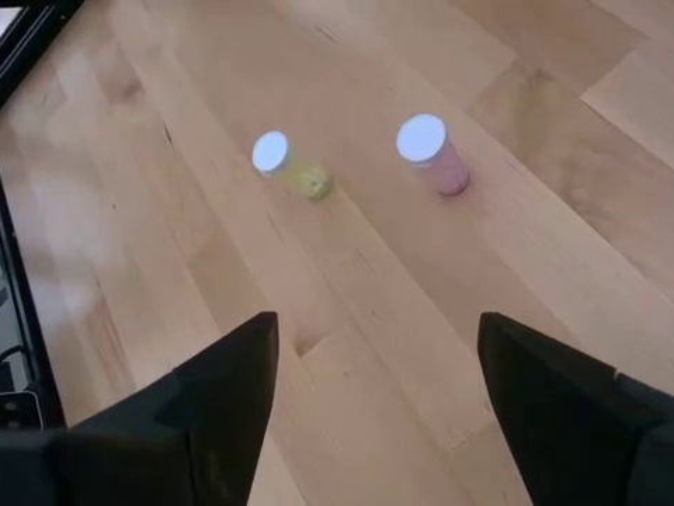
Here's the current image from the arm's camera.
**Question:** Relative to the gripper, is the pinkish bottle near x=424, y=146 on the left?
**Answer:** No.

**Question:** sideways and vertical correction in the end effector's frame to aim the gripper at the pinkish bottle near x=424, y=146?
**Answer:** 3.3 cm right; 2.4 cm up.

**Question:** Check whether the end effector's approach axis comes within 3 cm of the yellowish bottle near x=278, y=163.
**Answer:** No.

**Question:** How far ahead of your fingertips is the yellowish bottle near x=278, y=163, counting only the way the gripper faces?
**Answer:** About 17.9 cm.

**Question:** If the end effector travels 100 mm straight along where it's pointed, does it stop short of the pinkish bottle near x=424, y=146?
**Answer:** Yes.

